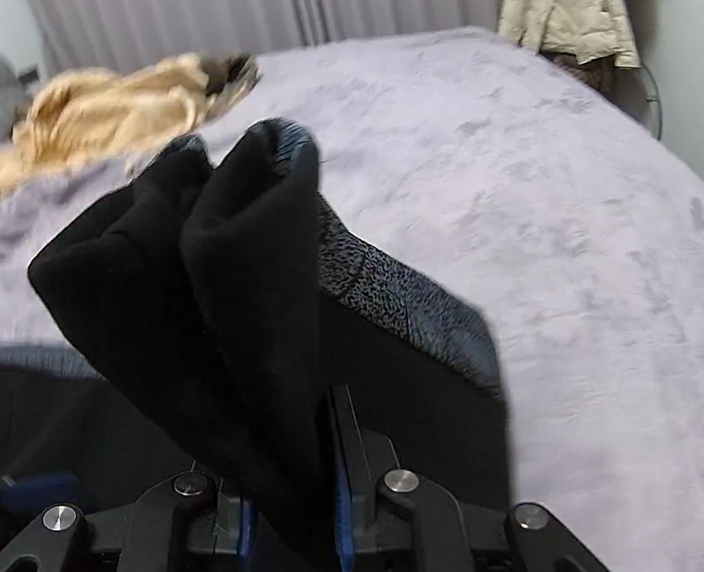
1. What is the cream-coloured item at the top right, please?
It looks like a jacket
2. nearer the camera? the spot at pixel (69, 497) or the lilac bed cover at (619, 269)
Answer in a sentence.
Between the spot at pixel (69, 497) and the lilac bed cover at (619, 269), the one more in the foreground is the spot at pixel (69, 497).
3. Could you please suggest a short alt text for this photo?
Gripper holding dark fabric over a bed
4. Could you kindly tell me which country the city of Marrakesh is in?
Marrakesh is in Morocco.
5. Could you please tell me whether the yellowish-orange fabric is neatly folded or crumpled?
It is lying crumpled in a loose heap.
